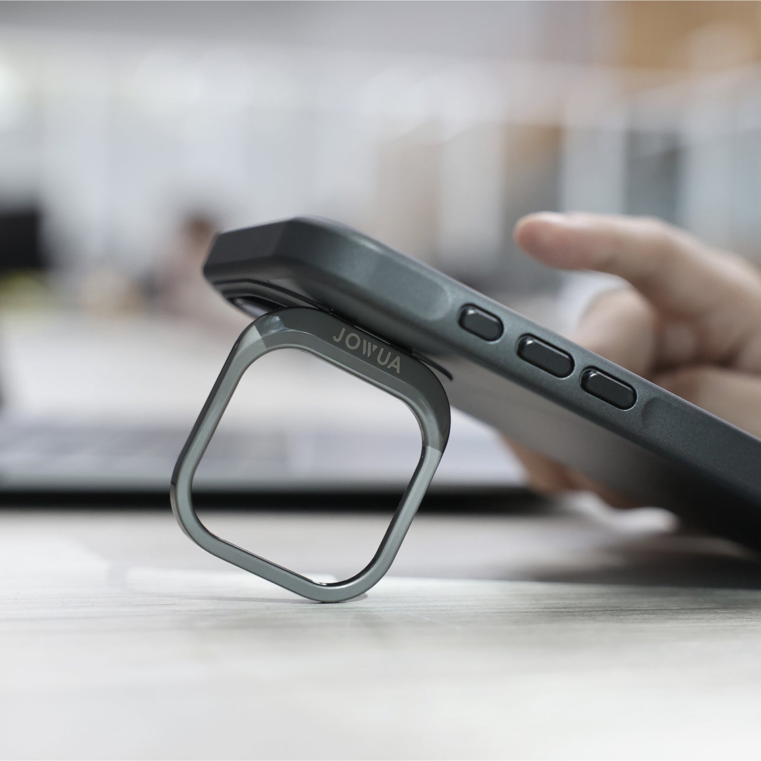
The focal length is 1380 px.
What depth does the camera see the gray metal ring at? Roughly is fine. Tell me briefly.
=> Approximately 242 mm.
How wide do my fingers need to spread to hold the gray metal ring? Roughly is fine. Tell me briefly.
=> The gray metal ring: about 46 mm.
